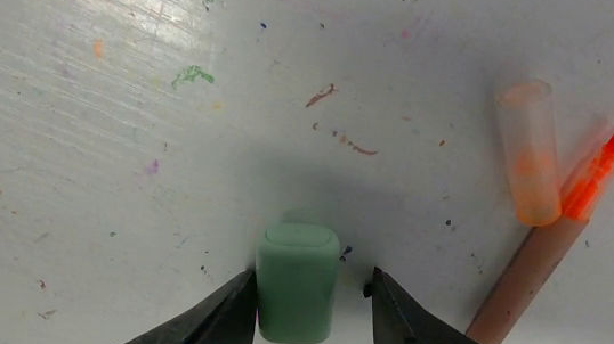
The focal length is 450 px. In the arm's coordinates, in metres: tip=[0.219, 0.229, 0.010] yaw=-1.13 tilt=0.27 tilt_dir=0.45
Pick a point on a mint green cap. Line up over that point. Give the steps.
Mint green cap: at (297, 281)
Spot straight below the gripper: (312, 281)
Error right in the picture ≈ -0.003 m
Error up in the picture ≈ 0.014 m
Picture right, in the arm's axes = (cos(yaw), sin(yaw)) = (cos(-1.13), sin(-1.13)) = (0.427, -0.904)
Picture up, in the arm's axes = (-sin(yaw), cos(yaw)) = (0.904, 0.427)
Move = error right * picture right + error up * picture up = -0.003 * (0.427, -0.904) + 0.014 * (0.904, 0.427) = (0.011, 0.009) m
Target = tip + move = (0.219, 0.229) + (0.011, 0.009) = (0.230, 0.238) m
Distance to move = sqrt(0.011^2 + 0.009^2) = 0.014 m
Lined up before moving (within 0.02 m)? 0.014 < 0.02, so yes
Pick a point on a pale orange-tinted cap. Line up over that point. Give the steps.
Pale orange-tinted cap: at (527, 152)
Spot straight below the gripper: (312, 281)
Error right in the picture ≈ 0.057 m
Error up in the picture ≈ 0.051 m
Picture right, in the arm's axes = (cos(yaw), sin(yaw)) = (cos(-1.13), sin(-1.13)) = (0.427, -0.904)
Picture up, in the arm's axes = (-sin(yaw), cos(yaw)) = (0.904, 0.427)
Move = error right * picture right + error up * picture up = 0.057 * (0.427, -0.904) + 0.051 * (0.904, 0.427) = (0.070, -0.030) m
Target = tip + move = (0.219, 0.229) + (0.070, -0.030) = (0.289, 0.199) m
Distance to move = sqrt(0.070^2 + (-0.030)^2) = 0.076 m
Lined up before moving (within 0.02 m)? 0.076 >= 0.02, so no
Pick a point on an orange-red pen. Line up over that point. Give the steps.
Orange-red pen: at (542, 252)
Spot straight below the gripper: (312, 281)
Error right in the picture ≈ 0.070 m
Error up in the picture ≈ 0.017 m
Picture right, in the arm's axes = (cos(yaw), sin(yaw)) = (cos(-1.13), sin(-1.13)) = (0.427, -0.904)
Picture up, in the arm's axes = (-sin(yaw), cos(yaw)) = (0.904, 0.427)
Move = error right * picture right + error up * picture up = 0.070 * (0.427, -0.904) + 0.017 * (0.904, 0.427) = (0.045, -0.056) m
Target = tip + move = (0.219, 0.229) + (0.045, -0.056) = (0.264, 0.173) m
Distance to move = sqrt(0.045^2 + (-0.056)^2) = 0.072 m
Lined up before moving (within 0.02 m)? 0.072 >= 0.02, so no
